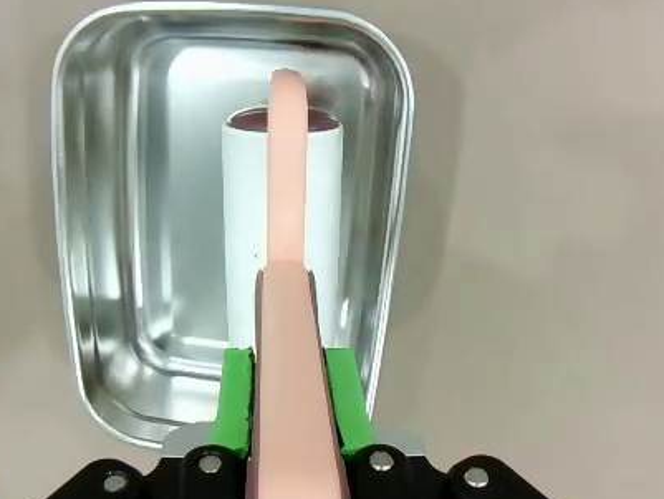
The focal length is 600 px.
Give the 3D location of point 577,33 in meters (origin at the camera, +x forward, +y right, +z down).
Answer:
(0.231, 0.105, -0.091)

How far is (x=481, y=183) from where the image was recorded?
0.842 ft

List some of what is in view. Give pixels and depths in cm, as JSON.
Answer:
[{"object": "roll", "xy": [244, 214], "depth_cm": 20.2}, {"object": "lint roller", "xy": [288, 332], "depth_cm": 14.3}]

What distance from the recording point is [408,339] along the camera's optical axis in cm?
28.6

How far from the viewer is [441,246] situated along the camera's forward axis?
0.268m

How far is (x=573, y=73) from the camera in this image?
0.777 ft

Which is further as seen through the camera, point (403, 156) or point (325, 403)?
point (403, 156)

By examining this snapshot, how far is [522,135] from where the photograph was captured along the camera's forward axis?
9.77 inches

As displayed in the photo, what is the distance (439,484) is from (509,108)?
0.599ft

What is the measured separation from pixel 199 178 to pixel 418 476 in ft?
0.621

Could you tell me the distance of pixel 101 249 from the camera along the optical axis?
0.250 meters

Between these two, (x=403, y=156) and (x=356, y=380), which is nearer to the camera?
(x=356, y=380)

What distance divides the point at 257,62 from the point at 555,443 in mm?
248

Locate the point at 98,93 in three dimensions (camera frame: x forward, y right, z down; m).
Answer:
(0.227, -0.095, -0.063)

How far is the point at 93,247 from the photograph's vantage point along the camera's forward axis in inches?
9.51

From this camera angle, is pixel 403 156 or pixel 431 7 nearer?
pixel 403 156

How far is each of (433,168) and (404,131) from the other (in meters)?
0.062

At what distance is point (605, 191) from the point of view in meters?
0.254
